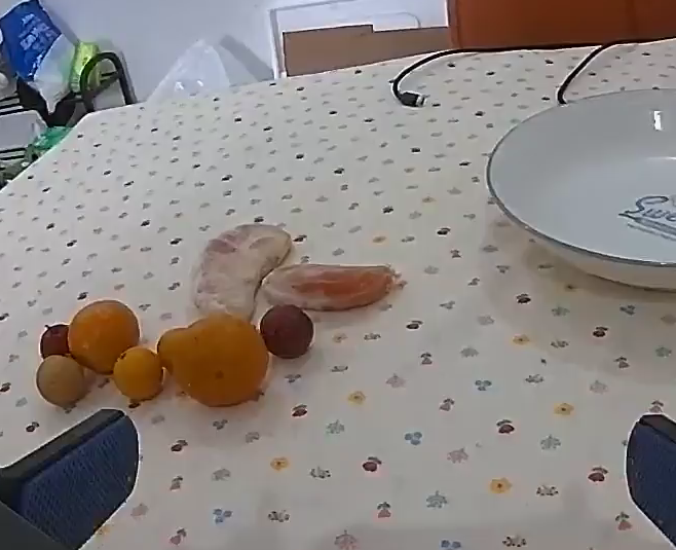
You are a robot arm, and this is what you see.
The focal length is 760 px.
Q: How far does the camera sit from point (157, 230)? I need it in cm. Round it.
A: 53 centimeters
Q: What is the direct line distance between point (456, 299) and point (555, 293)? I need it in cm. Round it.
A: 5 centimeters
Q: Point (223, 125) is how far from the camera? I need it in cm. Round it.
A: 68 centimeters
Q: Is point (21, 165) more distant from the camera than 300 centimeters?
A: nope
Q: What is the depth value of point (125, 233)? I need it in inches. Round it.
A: 21 inches
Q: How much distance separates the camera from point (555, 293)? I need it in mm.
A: 382 millimeters
